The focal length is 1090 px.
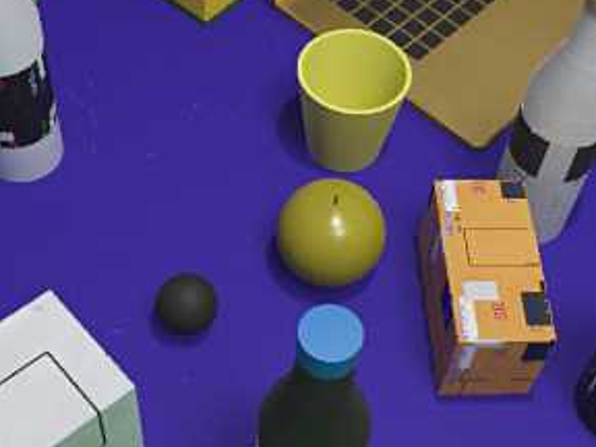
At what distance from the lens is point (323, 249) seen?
728 millimetres

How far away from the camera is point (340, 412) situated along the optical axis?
531 millimetres

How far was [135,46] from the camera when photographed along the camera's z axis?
904 millimetres

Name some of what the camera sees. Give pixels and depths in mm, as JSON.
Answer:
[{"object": "box", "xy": [483, 288], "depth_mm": 698}, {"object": "cup", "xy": [350, 83], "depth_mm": 847}]

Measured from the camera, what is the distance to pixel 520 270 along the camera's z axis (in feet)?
2.325

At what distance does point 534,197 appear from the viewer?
76.7 cm

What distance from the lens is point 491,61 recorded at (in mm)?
903
